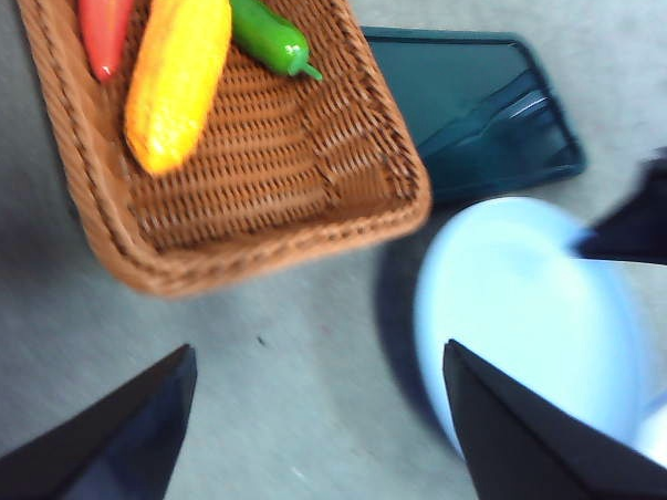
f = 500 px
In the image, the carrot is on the left.
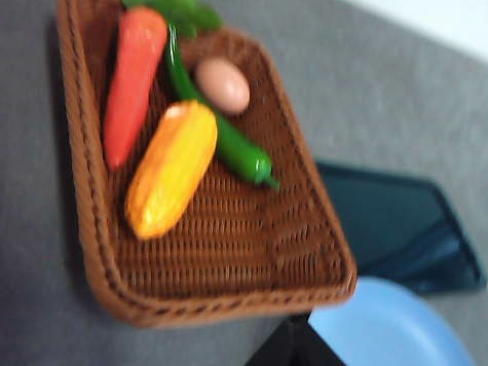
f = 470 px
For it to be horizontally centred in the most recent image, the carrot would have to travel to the right.
